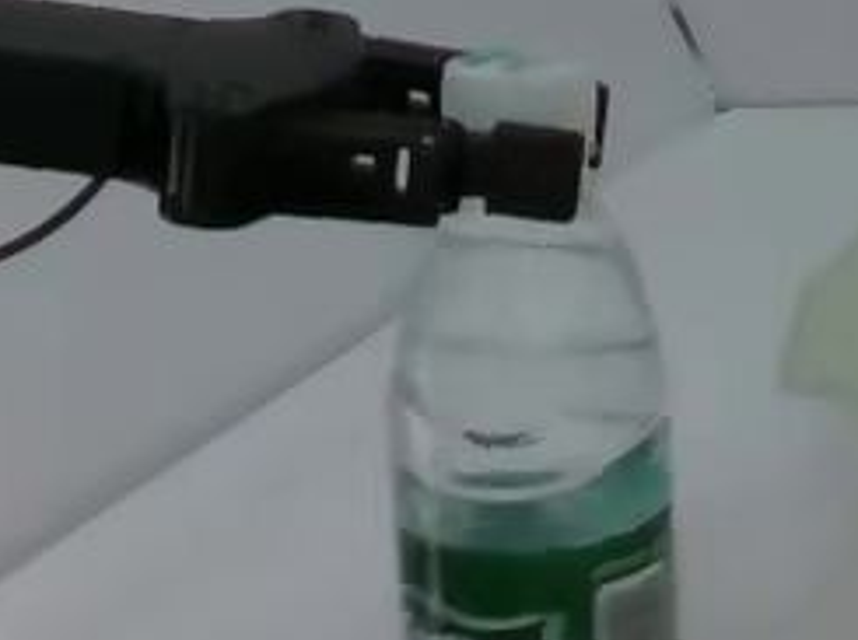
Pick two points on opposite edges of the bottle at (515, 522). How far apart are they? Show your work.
Real size ≈ 5.5 cm
Edge pixels: (402, 528), (667, 515)
Size in the image = √((667 - 402)² + (528 - 515)²) = 265 px
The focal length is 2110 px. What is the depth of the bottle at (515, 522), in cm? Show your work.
Distance from the camera = focal length × real size / size in the image = 2110 × 5.5 / 265 = 43.8 cm
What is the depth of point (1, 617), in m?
0.808
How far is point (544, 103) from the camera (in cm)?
42.4
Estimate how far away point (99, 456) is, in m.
0.890
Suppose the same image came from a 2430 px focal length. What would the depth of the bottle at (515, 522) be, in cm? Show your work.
Distance from the camera = focal length × real size / size in the image = 2430 × 5.5 / 265 = 50.4 cm
